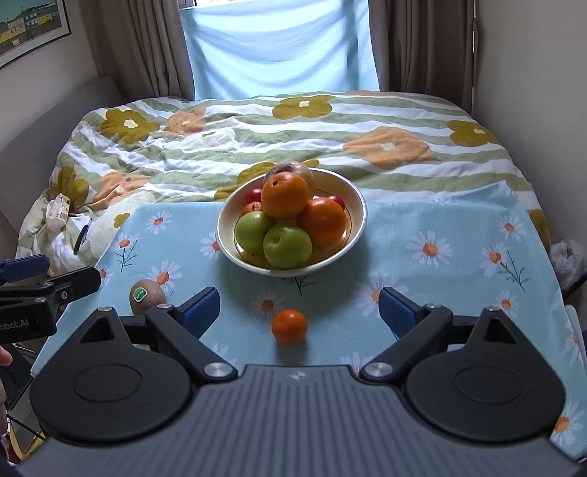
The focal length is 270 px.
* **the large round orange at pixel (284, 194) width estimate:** 5 centimeters
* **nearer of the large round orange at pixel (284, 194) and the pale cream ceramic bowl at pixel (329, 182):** the large round orange
